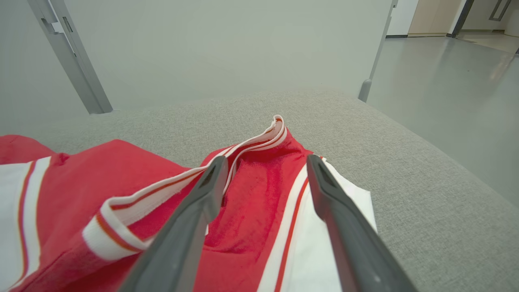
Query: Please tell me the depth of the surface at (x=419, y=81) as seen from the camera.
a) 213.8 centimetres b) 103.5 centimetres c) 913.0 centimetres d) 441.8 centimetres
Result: a
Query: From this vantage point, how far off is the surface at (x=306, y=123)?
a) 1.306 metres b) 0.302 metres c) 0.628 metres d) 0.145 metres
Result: b
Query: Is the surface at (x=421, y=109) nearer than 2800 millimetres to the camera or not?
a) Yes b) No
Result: a
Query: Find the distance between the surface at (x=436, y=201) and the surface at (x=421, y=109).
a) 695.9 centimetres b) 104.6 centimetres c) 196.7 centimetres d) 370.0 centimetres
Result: c
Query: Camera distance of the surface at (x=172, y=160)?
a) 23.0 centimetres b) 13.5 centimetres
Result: a
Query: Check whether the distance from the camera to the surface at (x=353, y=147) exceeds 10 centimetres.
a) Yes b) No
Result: a
